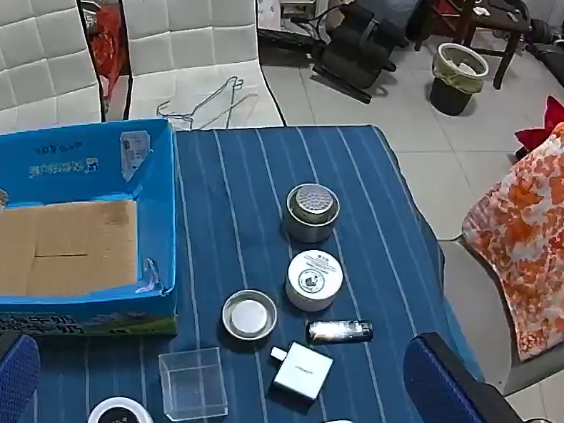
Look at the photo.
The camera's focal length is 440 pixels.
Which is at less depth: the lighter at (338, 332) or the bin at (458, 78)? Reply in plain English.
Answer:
Looking at the lighter at (338, 332) and the bin at (458, 78), what sits nearer the lens is the lighter.
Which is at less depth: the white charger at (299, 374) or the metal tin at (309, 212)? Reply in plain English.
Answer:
Looking at the white charger at (299, 374) and the metal tin at (309, 212), what sits nearer the lens is the white charger.
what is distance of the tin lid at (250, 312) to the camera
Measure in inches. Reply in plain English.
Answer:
The tin lid at (250, 312) has a depth from the camera of 20.4 inches.
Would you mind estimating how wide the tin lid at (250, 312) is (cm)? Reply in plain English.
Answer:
The real width of the tin lid at (250, 312) is roughly 6.6 centimeters.
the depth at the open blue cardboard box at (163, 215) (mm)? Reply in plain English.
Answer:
Relative to the camera, the open blue cardboard box at (163, 215) sits at a depth of 523 millimeters.
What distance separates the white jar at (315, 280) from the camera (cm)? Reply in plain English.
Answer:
The distance from the camera to the white jar at (315, 280) is 52.4 centimeters.
